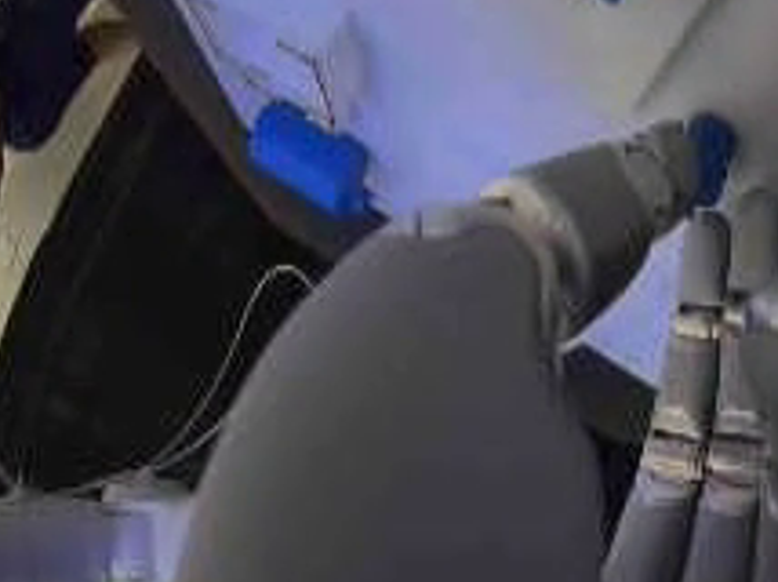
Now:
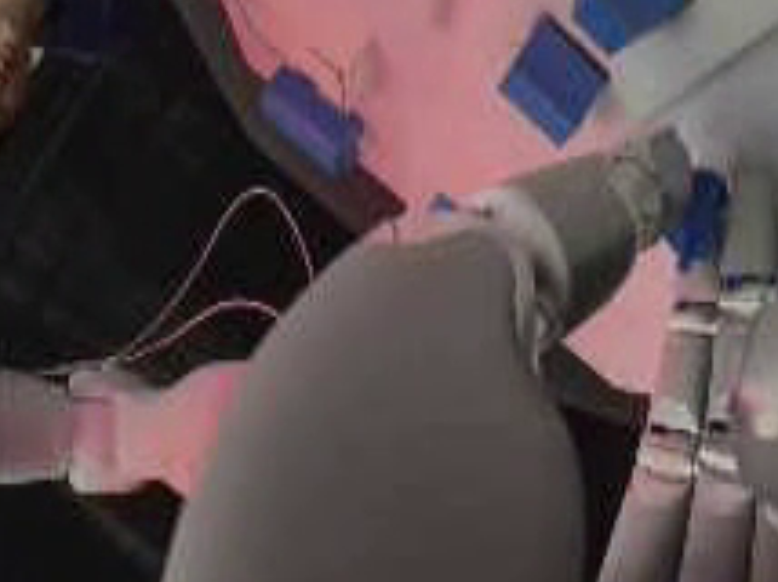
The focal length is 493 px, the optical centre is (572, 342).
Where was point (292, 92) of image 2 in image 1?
[282, 129]
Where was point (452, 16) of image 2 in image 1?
out of view
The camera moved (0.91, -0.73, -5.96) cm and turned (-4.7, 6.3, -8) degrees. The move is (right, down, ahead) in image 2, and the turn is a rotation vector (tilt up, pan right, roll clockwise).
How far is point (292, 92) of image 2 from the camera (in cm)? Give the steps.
Same point in image 1: (282, 129)
Lens distortion: too large to triangulate
Depth by eye ≈ 24.9 cm
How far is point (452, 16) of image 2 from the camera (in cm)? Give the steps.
Same point in image 1: out of view, so can't triangulate
Depth by eye ≈ 14.9 cm
